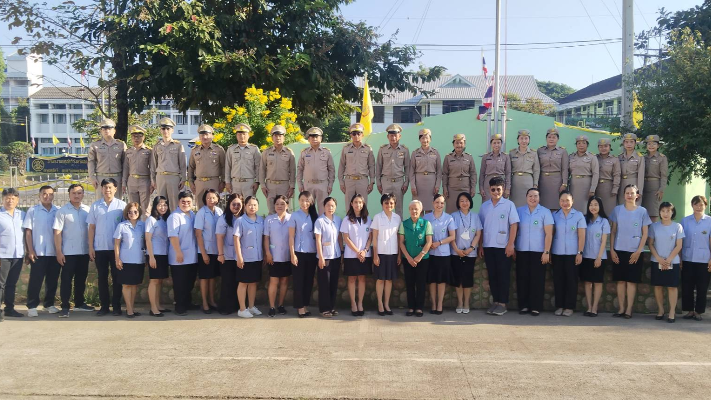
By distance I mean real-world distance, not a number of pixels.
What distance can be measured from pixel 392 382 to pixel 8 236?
202 inches

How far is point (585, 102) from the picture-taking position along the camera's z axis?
47094mm

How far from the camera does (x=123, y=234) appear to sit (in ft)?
23.2

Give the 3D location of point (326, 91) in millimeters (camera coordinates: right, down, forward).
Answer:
(-720, -2658, 14094)

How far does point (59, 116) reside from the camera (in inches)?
2473

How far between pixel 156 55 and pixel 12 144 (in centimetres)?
4262

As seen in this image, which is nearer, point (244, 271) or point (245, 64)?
point (244, 271)

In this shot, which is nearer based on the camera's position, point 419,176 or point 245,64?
point 419,176

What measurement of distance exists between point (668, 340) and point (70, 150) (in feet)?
210

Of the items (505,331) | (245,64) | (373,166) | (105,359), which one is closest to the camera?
(105,359)

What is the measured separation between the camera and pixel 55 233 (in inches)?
282

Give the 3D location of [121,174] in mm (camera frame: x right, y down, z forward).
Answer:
(-3656, -404, 8977)

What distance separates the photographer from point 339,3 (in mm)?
14789

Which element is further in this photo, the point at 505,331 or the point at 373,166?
the point at 373,166

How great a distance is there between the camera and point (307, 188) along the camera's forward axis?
8.75m

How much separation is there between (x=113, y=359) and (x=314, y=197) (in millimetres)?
4073

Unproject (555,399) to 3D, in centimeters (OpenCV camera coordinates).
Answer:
(152, 152, 439)

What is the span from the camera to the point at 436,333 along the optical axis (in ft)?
20.6

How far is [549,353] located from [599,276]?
208 cm

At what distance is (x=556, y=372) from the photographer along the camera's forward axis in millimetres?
4980

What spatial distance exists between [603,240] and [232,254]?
15.2 ft

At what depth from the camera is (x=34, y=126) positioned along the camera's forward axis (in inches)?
2438

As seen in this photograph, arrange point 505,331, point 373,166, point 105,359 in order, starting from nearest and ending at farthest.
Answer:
point 105,359 → point 505,331 → point 373,166
